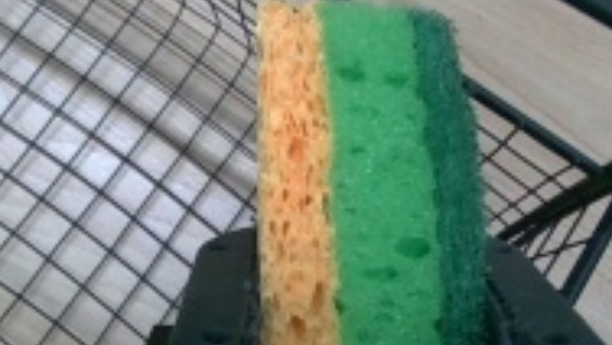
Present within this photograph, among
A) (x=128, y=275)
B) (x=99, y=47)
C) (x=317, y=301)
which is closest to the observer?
(x=317, y=301)

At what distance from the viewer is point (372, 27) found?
0.090m

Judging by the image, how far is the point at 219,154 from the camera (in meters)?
0.221

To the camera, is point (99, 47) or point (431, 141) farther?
point (99, 47)

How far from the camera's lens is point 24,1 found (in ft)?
0.761

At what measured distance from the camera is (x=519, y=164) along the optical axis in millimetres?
227

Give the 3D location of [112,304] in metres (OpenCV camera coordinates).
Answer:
(-0.057, 0.039, 0.203)

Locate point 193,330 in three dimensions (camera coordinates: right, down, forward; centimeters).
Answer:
(-1.2, 1.7, 7.4)

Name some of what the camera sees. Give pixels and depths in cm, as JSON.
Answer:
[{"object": "sponge", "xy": [369, 291], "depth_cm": 7.3}]

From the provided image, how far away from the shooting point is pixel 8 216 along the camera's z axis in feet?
0.687

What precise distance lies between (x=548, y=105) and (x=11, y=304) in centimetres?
17.9

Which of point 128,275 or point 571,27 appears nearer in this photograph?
point 128,275

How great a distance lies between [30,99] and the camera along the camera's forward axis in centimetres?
22.2

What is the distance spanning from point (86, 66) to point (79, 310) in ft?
0.255

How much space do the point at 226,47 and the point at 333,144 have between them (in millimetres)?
160

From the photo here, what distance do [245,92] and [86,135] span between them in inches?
2.02

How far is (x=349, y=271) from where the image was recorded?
0.242 ft

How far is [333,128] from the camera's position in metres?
0.080
